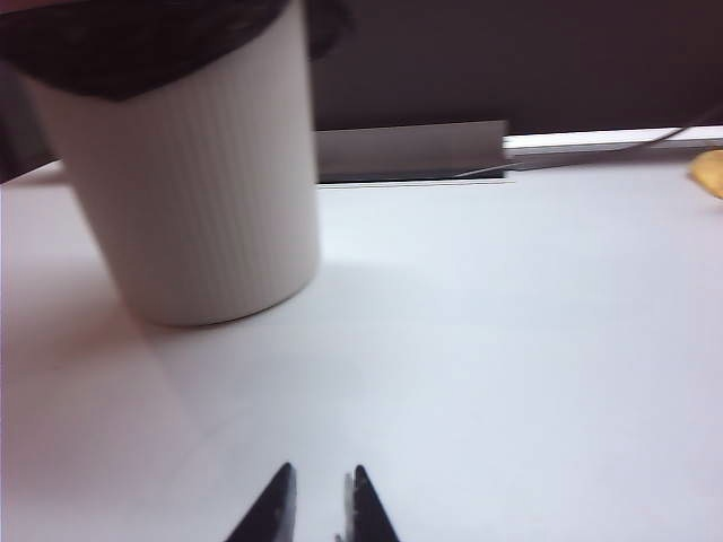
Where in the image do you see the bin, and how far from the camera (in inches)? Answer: (x=198, y=192), 15 in
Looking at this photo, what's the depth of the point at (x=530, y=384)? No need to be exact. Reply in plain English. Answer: Around 13 in.
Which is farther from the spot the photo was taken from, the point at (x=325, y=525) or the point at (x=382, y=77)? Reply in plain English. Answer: the point at (x=382, y=77)
